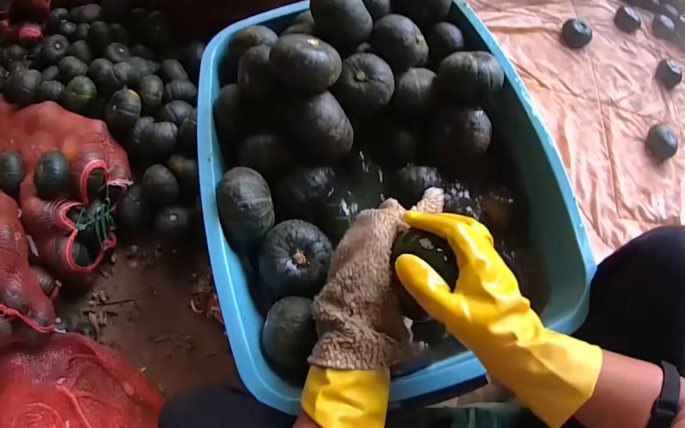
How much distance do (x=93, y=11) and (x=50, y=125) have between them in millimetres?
455

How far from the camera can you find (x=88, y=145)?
0.712m

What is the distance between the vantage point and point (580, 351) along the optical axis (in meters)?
0.278

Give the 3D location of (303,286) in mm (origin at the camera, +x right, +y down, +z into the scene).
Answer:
(-48, 89, 479)

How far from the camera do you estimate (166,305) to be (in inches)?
30.14

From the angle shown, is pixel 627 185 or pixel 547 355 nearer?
pixel 547 355

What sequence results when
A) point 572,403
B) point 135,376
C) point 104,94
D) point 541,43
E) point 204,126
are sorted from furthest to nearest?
point 541,43, point 104,94, point 135,376, point 204,126, point 572,403

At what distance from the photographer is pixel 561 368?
0.270m

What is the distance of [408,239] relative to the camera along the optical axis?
359 millimetres

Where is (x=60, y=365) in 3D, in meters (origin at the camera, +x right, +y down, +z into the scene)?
(-0.605, 0.318, 0.633)

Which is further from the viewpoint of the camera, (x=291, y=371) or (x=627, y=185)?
(x=627, y=185)

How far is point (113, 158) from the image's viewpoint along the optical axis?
2.456ft

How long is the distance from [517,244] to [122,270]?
2.638 feet

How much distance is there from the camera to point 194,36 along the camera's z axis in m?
0.989

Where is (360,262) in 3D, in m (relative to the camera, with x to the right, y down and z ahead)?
(0.016, 0.043, 0.352)

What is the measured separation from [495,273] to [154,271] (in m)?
0.731

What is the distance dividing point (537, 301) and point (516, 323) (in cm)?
23.0

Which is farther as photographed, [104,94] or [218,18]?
[218,18]

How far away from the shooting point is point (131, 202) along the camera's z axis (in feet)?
2.584

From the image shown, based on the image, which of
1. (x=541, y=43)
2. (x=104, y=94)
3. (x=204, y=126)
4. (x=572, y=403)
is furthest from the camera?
(x=541, y=43)

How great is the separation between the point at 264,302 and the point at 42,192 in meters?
0.544

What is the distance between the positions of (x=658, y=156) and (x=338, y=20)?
83.6cm

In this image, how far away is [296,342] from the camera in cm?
43.3
